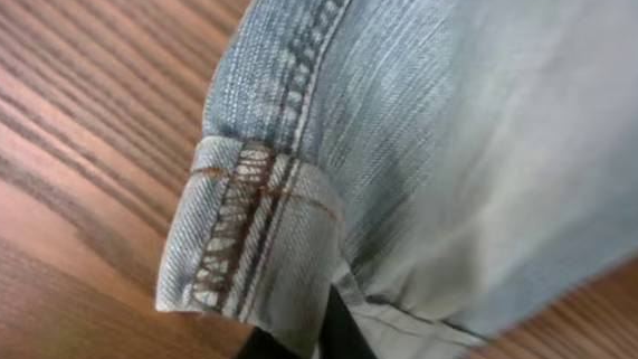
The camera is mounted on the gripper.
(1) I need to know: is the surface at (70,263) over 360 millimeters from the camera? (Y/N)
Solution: N.
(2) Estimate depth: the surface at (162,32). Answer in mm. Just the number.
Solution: 135
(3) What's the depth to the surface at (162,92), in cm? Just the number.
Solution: 14
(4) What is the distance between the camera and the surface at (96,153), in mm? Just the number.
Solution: 146
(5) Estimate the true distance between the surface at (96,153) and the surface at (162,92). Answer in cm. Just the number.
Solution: 4
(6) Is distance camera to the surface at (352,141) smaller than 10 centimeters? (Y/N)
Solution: N.
